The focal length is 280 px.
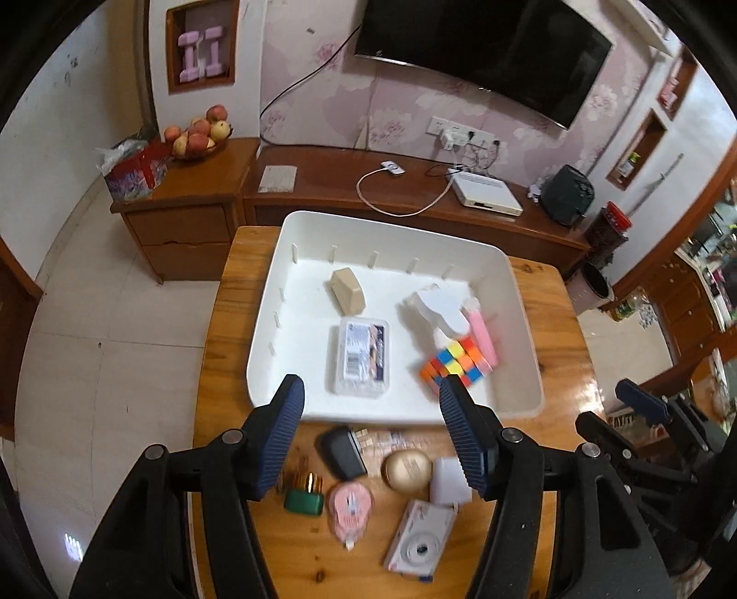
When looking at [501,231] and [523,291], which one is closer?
[523,291]

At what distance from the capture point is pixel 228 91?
70.0 cm

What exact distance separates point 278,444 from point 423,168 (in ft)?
4.19

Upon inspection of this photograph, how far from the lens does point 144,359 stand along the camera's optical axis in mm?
824

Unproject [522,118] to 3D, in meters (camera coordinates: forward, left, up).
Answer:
(0.959, -0.715, 0.882)

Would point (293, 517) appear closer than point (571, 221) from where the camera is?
Yes

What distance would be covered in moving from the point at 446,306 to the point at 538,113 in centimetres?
122.1

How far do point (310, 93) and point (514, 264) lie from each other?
981 mm

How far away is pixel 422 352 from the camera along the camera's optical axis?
0.36 meters

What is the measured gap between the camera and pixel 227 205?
73.0 cm

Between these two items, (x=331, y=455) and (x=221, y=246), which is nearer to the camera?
(x=331, y=455)

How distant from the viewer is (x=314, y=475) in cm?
23.6

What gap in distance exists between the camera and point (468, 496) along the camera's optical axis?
24.8 centimetres

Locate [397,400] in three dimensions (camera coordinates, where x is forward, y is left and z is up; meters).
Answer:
(0.318, -0.033, -0.109)

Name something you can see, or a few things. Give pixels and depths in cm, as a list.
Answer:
- white tray (521, 323): 32.1 cm

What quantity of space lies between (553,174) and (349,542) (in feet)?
5.85

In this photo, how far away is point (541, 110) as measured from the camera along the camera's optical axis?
855 mm

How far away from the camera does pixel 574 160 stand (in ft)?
3.69
